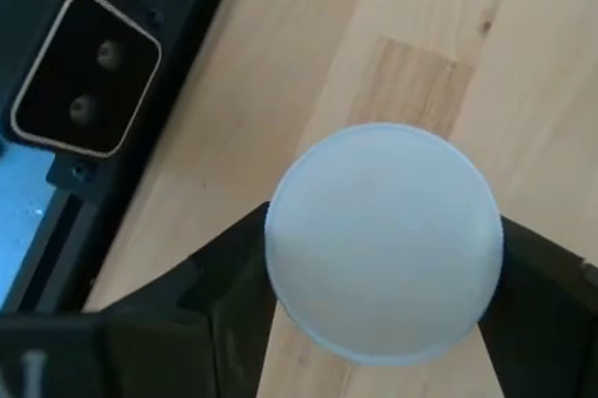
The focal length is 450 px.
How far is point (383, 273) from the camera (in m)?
0.079
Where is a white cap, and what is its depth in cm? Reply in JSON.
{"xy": [385, 241], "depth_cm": 8.0}
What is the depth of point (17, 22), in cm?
11.3
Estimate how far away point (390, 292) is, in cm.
7.9
